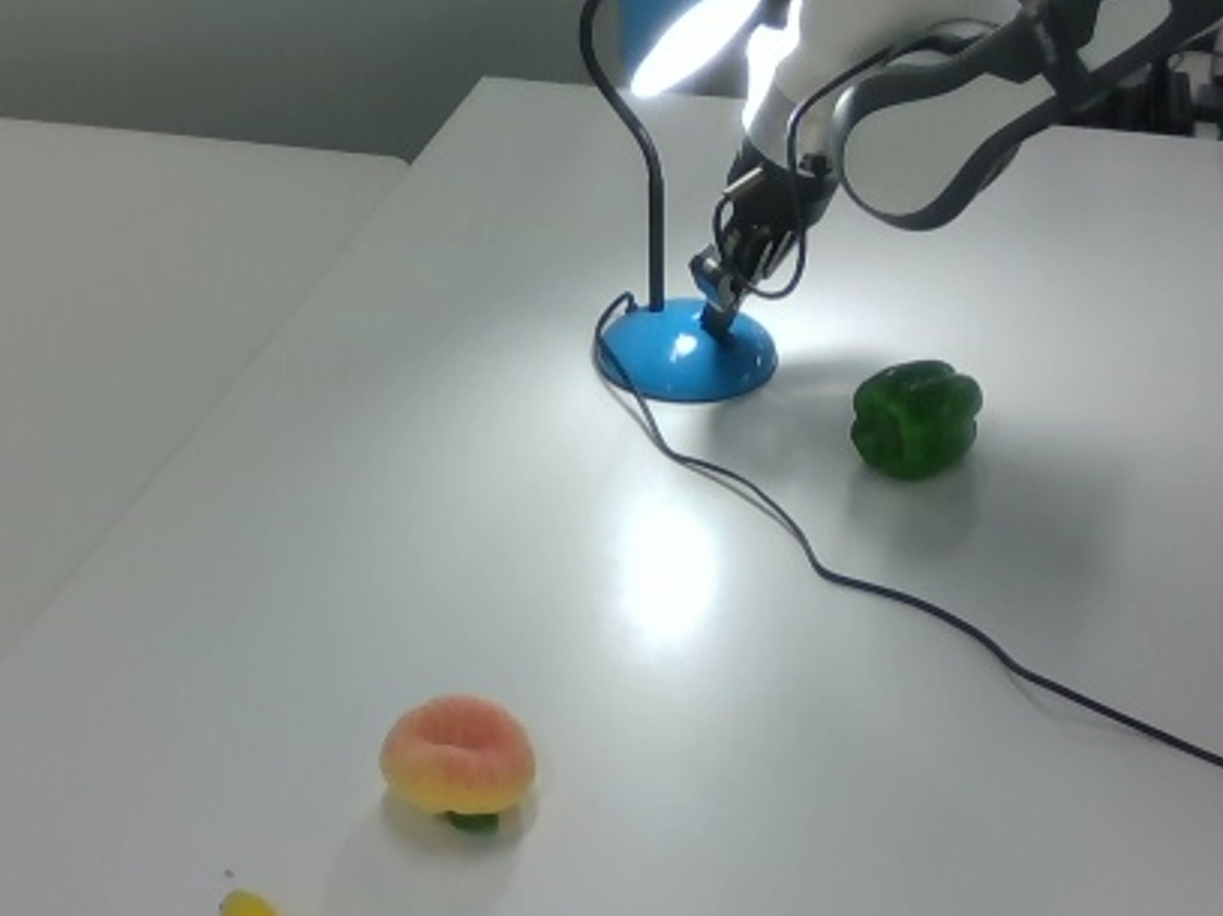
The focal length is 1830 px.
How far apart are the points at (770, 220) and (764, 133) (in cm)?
6.8
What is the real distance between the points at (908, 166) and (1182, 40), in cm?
16.3
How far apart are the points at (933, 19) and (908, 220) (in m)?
0.136
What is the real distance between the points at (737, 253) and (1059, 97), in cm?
31.0
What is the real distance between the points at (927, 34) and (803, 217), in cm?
17.0
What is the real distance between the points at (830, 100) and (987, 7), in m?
0.113
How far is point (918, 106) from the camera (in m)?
1.064
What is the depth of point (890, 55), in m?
1.157
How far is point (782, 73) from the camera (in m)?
1.197
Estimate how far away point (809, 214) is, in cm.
127.2
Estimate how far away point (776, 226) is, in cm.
127.5
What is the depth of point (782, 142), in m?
1.219
